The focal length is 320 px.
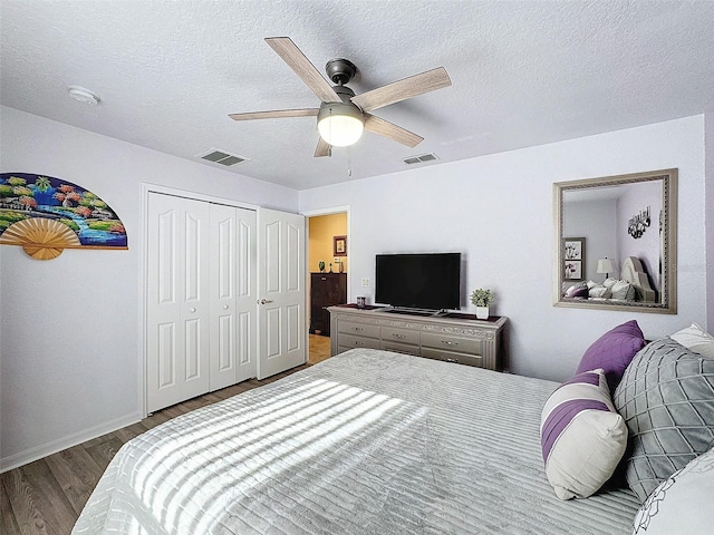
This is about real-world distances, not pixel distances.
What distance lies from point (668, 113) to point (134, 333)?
4.66m

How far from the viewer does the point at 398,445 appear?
1.26m

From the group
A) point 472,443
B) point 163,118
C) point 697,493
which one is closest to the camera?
point 697,493

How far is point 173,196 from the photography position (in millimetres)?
3191

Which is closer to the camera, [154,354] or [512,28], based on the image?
[512,28]

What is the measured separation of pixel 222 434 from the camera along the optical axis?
4.23 ft

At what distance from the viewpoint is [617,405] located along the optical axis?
3.62ft

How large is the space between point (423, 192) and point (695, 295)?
2.43 meters

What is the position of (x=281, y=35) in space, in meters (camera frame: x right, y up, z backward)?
(-0.37, 1.13, -1.55)

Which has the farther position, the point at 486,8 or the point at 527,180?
the point at 527,180

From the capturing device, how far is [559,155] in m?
2.86

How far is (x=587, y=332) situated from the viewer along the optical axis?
275cm

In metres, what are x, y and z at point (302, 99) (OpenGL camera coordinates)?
(-0.36, 1.10, -2.09)

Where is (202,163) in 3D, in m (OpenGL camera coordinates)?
(-1.65, 1.12, -3.40)

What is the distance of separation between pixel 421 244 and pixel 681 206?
84.1 inches

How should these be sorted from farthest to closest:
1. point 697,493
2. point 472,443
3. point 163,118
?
point 163,118, point 472,443, point 697,493

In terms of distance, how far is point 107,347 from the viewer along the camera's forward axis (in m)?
2.73

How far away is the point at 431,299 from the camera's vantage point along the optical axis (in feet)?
11.2

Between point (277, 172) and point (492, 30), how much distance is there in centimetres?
273

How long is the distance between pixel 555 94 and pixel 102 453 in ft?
13.5

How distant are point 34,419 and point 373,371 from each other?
253cm

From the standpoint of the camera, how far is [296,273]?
4461mm

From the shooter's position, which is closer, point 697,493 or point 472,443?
point 697,493
